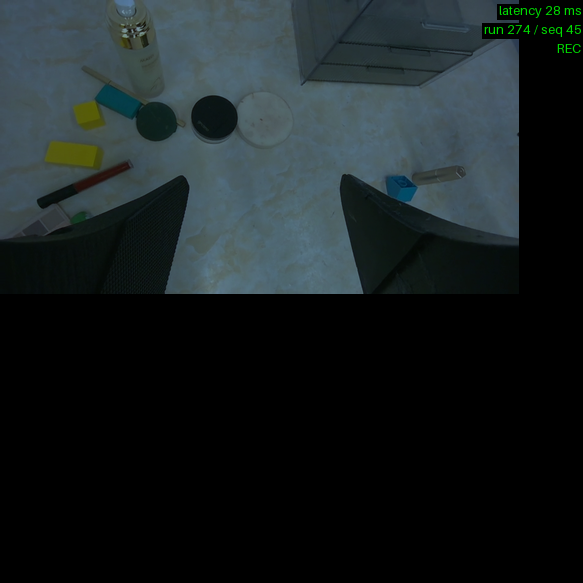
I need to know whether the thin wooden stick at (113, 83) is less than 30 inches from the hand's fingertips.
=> yes
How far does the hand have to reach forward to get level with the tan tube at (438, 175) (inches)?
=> 5.6
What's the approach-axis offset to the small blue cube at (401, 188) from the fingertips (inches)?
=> 5.1
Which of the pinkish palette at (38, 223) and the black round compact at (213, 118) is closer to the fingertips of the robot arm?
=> black round compact
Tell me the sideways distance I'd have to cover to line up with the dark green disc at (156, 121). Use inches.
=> 5.6 left
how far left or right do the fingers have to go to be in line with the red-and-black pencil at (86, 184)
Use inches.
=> 8.3 left
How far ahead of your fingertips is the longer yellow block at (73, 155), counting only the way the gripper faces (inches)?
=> 4.2
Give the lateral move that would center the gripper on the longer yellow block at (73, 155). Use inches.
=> 8.6 left
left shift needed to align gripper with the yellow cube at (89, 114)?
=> yes
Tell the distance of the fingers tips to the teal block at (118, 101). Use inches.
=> 11.1
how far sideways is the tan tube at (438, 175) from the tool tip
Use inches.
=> 10.5 right
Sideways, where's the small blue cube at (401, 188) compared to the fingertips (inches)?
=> 8.2 right
